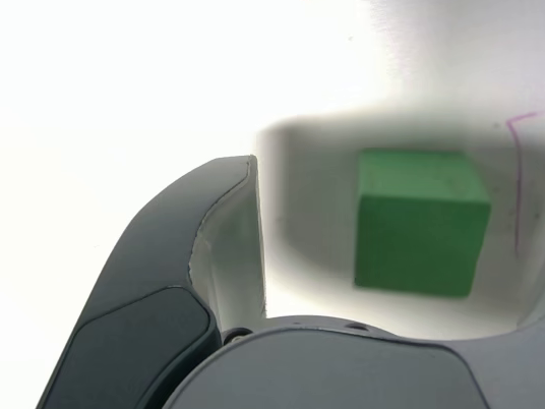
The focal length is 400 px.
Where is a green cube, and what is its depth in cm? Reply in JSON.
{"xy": [424, 207], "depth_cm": 12.7}
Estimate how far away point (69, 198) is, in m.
0.216
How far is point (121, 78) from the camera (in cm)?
17.4
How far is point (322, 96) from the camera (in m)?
0.156
